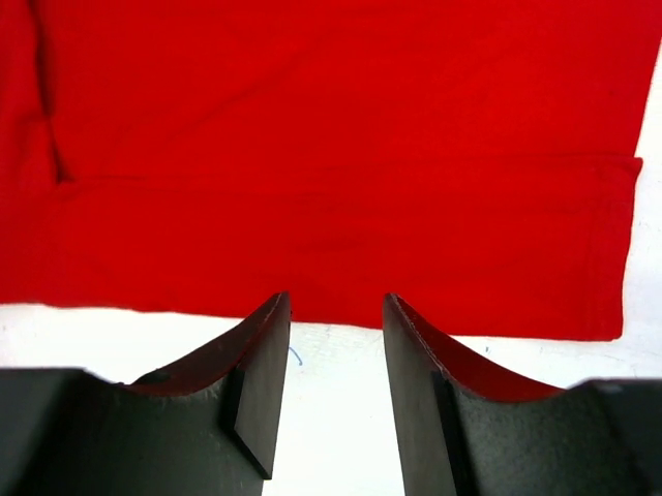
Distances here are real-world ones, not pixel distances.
Measure the straight-line distance from the spot at pixel column 619, row 290 to the spot at pixel column 106, row 23. 0.376m
Depth estimate for the spot at pixel column 94, row 66, please. 0.267m
I'd like the distance from the camera to the spot at pixel column 248, row 414. 0.085m
how far away is the spot at pixel column 176, row 122 from the camera in this shot 0.268m
What is the depth value of the spot at pixel column 619, row 290? 0.260m
Tell me the distance from the viewpoint to the spot at pixel column 544, row 338. 0.271m
The spot at pixel column 106, row 23 — depth? 0.262m
Can you tell how far the spot at pixel column 284, row 410 is from the camera? 0.295m
